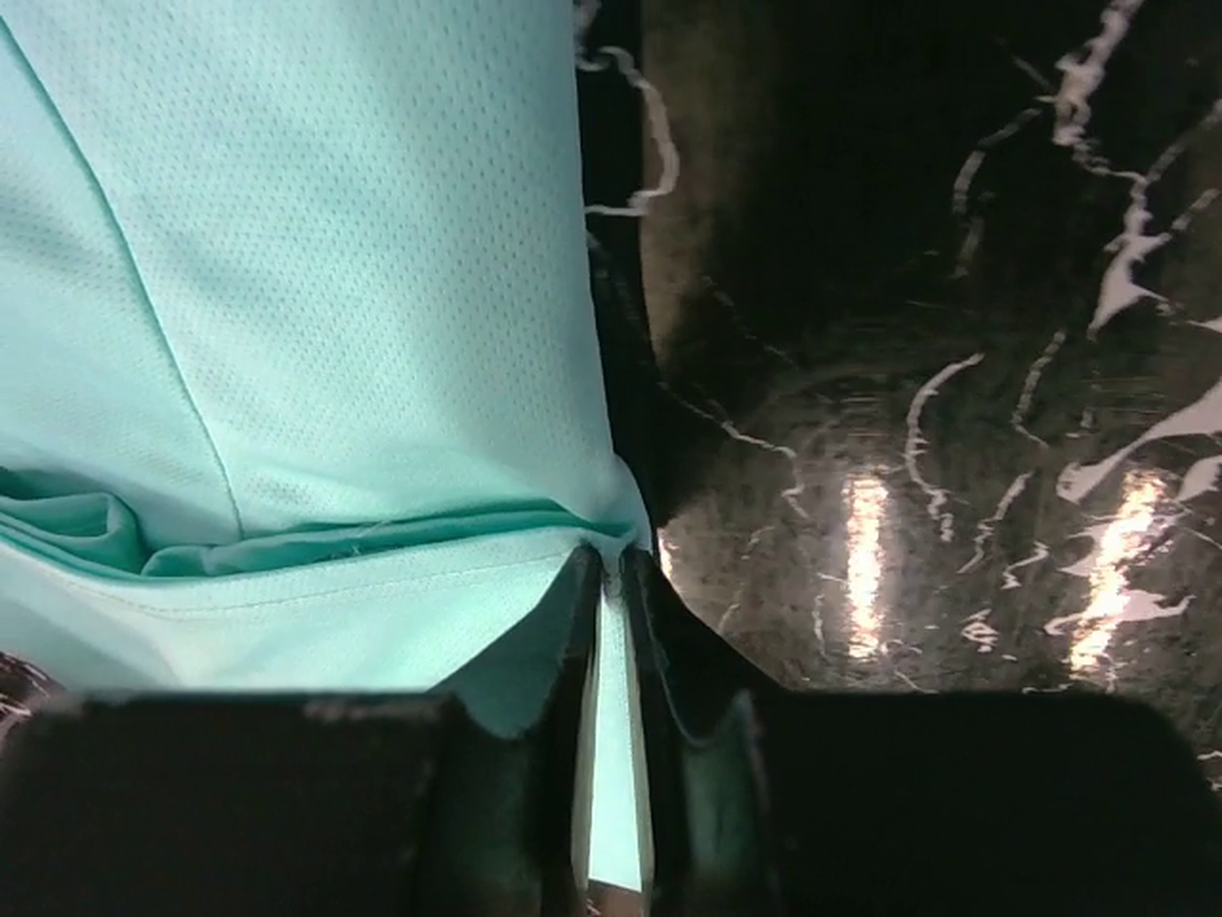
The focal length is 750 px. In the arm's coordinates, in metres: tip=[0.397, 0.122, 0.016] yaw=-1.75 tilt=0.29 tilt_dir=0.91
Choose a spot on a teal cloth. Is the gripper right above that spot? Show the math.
Teal cloth: at (308, 457)
Spot straight below the gripper: (609, 564)
Error right in the image ≈ -0.062 m
Error up in the image ≈ 0.016 m
Image right, in the arm's axes = (cos(yaw), sin(yaw)) = (cos(-1.75), sin(-1.75)) = (-0.178, -0.984)
Image up, in the arm's axes = (-sin(yaw), cos(yaw)) = (0.984, -0.178)
Move = error right × image right + error up × image up = -0.062 × (-0.178, -0.984) + 0.016 × (0.984, -0.178) = (0.027, 0.058) m
New position = tip + move = (0.397, 0.122) + (0.027, 0.058) = (0.424, 0.180) m
Distance to move = √(0.027² + 0.058²) = 0.064 m
Lined up (within 0.02 m)? 0.064 ≥ 0.02, so no
